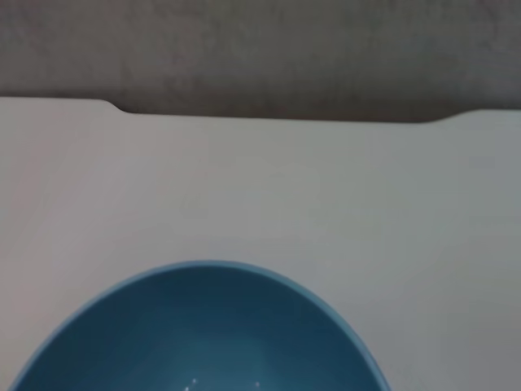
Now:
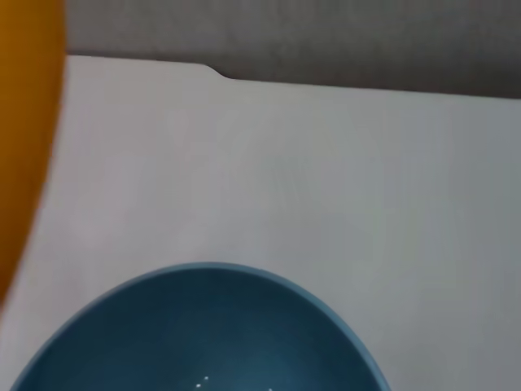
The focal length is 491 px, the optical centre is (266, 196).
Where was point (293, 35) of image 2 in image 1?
[185, 70]
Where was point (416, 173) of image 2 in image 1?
[295, 197]
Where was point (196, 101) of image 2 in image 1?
[93, 136]
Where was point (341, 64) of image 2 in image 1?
[233, 96]
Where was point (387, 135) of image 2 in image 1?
[271, 162]
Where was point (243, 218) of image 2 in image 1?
[132, 250]
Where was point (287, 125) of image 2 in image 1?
[181, 155]
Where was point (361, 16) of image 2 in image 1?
[244, 52]
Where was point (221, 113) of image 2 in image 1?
[117, 147]
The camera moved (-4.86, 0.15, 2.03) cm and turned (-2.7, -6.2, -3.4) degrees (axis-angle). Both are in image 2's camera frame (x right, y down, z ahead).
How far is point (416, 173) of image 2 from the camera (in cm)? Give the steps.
Match in image 1: (295, 197)
Lens distortion: small
Without the rotation = (295, 197) rotated by (2.7, 6.2, 3.4) degrees = (349, 177)
Parallax in x = 349 - 416 = -67 px
Pixels from centre = 349 - 266 = 83 px
Depth = (focal length · move right - pixels from centre · move ahead) / parallax = (491 · (-4.86) - 83 · 2.03) / (-67) = (-2386.26 - 168.49) / (-67) = -2554.75 / (-67) = 38.1 cm
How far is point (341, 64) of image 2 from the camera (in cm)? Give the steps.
Match in image 1: (233, 96)
Lens distortion: small
Without the rotation = (233, 96) rotated by (2.7, 6.2, 3.4) degrees = (293, 72)
Parallax in x = 293 - 341 = -48 px
Pixels from centre = 293 - 266 = 27 px
Depth = (focal length · move right - pixels from centre · move ahead) / parallax = (491 · (-4.86) - 27 · 2.03) / (-48) = (-2386.26 - 54.81) / (-48) = -2441.07 / (-48) = 50.9 cm
